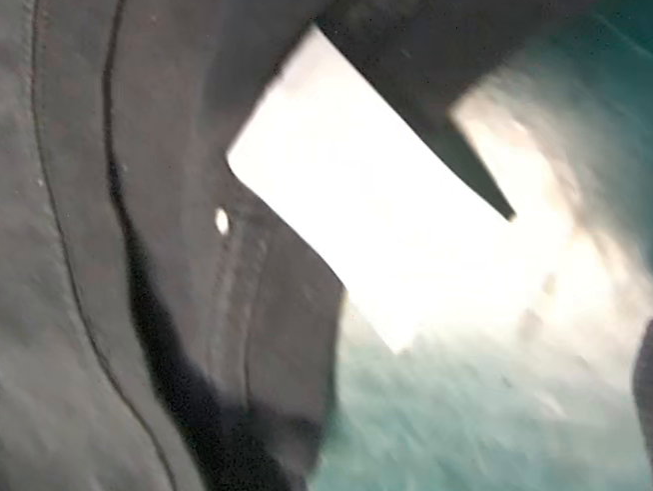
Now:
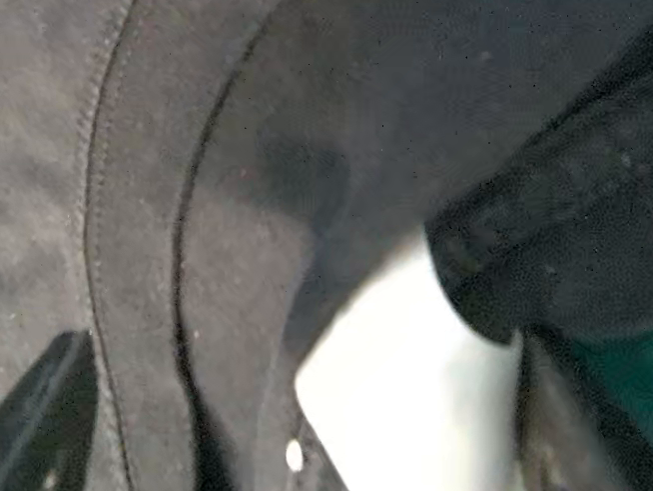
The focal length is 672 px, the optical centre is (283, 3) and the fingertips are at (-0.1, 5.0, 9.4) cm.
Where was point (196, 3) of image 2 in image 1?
out of view
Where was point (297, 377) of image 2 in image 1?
[230, 150]
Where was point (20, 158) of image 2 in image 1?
out of view
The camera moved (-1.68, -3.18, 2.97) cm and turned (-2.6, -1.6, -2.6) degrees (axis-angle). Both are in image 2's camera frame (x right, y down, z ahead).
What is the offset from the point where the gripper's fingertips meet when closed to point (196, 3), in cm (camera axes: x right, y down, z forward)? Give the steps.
Match in image 1: out of view, so can't triangulate
Depth by eye ≈ 10.7 cm
Right of the camera = (x − centre x) × depth / focal length = (196 − 283) × 10.7 / 672 = -1.4 cm
Down from the camera = (y − centre y) × depth / focal length = (3 − 3) × 10.7 / 672 = 0.0 cm
Offset = (right, down, depth) − fingertips = (-1.4, 0.0, 10.7) − (-0.1, 5.0, 9.4) = (-1.3, -5.0, 1.3) cm
Between the fingers? no
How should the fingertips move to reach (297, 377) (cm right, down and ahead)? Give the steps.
Match in image 1: (230, 150)
Lens distortion: small
Without the rotation = (230, 150) rotated by (2.6, 1.6, 2.6) degrees = (243, 116)
Disparity in y = 116 − 377 = -261 px
Pixels from centre = 116 − 3 = 113 px
Depth = (focal length × move down − pixels from centre × move ahead) / disparity = (672 × (-3.18) − 113 × 2.97) / (-261) = (-2136.96 − 335.61) / (-261) = -2472.57 / (-261) = 9.5 cm
Right of the camera ≈ 0.2 cm
Down from the camera ≈ 5.0 cm
Offset = (right, down, depth) − fingertips = (0.2, 5.0, 9.5) − (-0.1, 5.0, 9.4) = (0.3, 0.0, 0.1) cm
Between the fingers? yes
